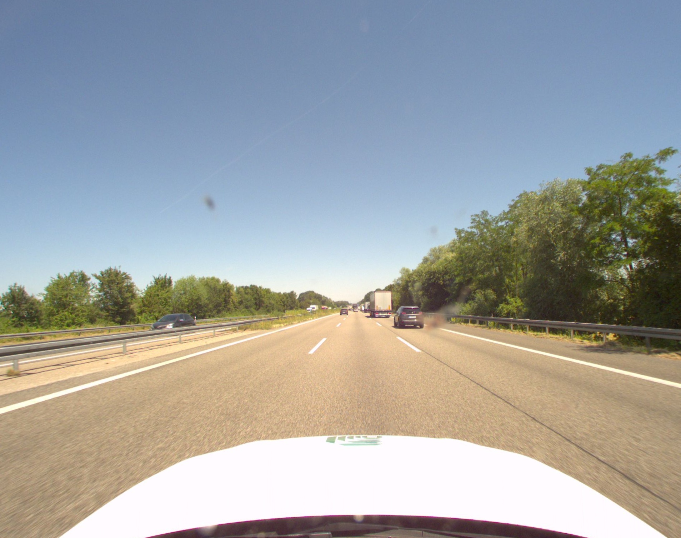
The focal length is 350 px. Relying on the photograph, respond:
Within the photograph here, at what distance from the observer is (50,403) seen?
575 cm

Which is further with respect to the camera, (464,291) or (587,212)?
(464,291)

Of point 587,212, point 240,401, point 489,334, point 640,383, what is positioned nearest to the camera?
point 240,401

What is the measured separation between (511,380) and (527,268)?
21127mm

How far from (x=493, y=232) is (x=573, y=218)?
28.9 ft

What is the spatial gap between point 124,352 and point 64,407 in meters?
8.00

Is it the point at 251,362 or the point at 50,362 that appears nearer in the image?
the point at 251,362

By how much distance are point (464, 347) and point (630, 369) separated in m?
5.27

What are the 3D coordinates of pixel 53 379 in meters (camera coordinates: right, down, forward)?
(-6.58, 2.52, 7.92)

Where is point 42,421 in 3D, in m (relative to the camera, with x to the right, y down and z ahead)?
(-4.22, 2.14, 4.83)

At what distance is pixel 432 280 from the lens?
161 feet

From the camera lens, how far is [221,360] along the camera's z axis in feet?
34.3

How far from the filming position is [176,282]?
2472 inches

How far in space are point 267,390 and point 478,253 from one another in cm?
2744

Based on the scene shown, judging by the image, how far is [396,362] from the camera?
9.29 metres

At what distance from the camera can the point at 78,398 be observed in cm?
600

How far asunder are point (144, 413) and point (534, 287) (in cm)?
2493

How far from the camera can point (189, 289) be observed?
61.9 m

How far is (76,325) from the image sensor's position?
1487 inches

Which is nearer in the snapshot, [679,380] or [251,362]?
[679,380]

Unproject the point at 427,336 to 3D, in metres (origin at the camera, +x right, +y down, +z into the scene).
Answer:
(4.51, 3.45, 17.44)

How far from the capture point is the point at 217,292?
7615 centimetres

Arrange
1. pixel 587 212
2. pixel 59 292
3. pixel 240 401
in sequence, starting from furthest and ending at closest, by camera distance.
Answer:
pixel 59 292
pixel 587 212
pixel 240 401
